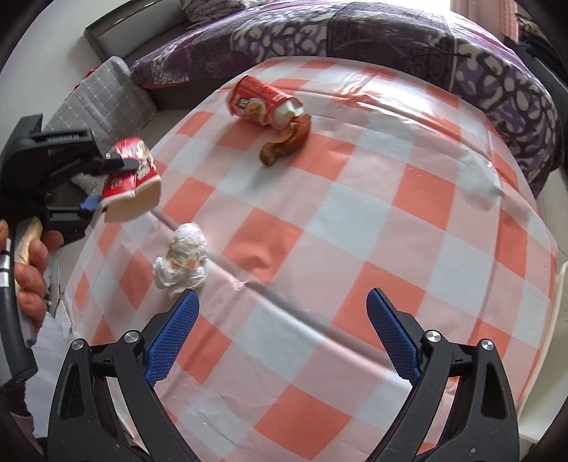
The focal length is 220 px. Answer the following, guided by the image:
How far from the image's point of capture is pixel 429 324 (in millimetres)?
128

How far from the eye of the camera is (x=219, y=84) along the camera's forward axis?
23.57 inches

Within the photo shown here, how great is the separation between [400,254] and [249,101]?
0.775ft

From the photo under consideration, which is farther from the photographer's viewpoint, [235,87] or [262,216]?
[235,87]

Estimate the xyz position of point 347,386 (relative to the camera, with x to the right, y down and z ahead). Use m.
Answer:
(0.046, 0.111, 0.124)

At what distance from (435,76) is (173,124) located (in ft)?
3.456

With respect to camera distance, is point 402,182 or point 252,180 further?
point 252,180

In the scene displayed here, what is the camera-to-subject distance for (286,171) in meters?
0.217

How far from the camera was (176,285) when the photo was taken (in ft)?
0.545

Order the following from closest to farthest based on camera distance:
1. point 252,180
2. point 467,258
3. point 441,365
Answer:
point 441,365 < point 467,258 < point 252,180

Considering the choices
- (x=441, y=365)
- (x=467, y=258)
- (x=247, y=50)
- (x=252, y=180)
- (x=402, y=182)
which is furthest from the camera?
(x=247, y=50)

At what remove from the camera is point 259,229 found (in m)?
0.196

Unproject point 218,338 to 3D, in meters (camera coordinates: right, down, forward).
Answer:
(-0.054, 0.088, 0.161)

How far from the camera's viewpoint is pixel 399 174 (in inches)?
7.29

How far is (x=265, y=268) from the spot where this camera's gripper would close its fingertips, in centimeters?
5.3

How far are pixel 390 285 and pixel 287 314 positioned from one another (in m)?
0.081

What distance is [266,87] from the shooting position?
0.226 m

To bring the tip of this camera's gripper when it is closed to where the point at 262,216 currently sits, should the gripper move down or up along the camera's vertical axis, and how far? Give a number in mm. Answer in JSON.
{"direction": "up", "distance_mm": 51}

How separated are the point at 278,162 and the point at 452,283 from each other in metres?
0.203

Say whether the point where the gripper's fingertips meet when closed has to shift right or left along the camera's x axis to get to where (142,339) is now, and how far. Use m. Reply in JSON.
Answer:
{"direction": "left", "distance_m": 0.057}

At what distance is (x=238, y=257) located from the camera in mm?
189

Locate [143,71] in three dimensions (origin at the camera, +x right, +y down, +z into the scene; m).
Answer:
(-0.699, -0.799, 0.696)

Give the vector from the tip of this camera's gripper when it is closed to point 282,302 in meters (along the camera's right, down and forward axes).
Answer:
(-0.002, 0.018, 0.034)

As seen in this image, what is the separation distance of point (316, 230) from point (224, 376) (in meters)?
0.146

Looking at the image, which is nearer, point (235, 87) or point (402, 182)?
point (402, 182)

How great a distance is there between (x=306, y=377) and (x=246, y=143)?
25.1cm

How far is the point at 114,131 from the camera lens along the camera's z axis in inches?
33.22
